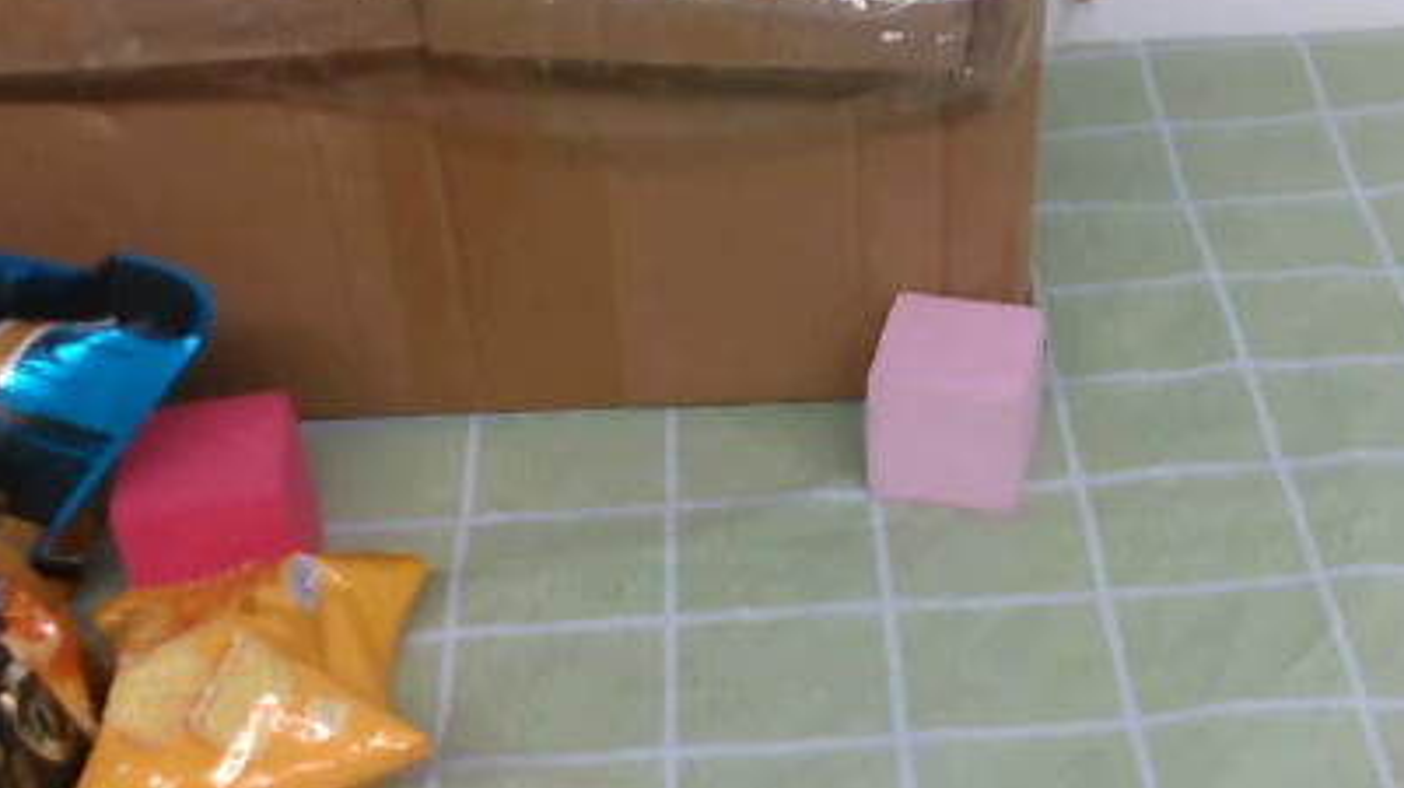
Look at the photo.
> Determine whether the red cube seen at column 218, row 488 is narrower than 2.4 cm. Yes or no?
no
